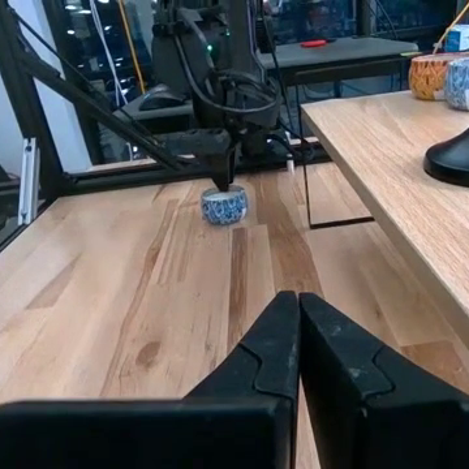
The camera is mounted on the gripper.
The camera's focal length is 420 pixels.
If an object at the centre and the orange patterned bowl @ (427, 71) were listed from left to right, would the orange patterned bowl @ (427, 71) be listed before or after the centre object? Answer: after
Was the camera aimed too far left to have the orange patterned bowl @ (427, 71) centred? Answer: yes
